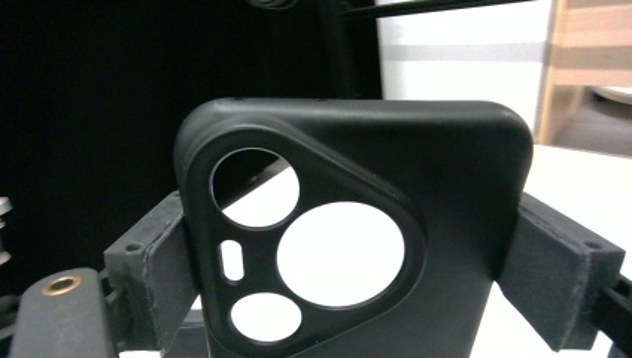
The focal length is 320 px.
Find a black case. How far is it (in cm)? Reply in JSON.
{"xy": [424, 160], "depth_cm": 7.1}
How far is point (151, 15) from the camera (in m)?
1.036
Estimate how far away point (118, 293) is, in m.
0.063
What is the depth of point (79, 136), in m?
0.977
